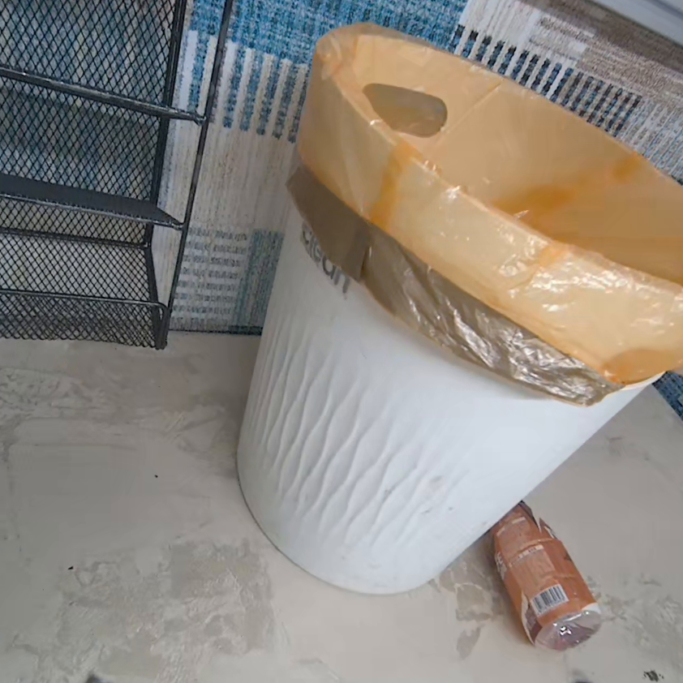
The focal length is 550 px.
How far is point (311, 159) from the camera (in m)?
0.273
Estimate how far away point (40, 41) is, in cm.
37.3
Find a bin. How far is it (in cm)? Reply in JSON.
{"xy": [503, 274], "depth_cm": 21.5}
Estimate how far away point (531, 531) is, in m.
0.457
